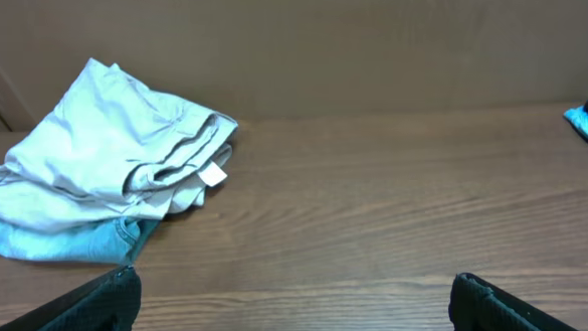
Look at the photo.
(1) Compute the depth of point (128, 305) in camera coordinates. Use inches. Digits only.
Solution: 3.5
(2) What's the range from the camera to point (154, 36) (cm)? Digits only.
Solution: 53.1
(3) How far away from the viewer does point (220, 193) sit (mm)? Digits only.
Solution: 487
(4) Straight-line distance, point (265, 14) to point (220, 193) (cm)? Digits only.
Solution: 29.0
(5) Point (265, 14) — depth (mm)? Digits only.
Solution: 520
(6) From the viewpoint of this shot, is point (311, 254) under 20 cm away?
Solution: nope
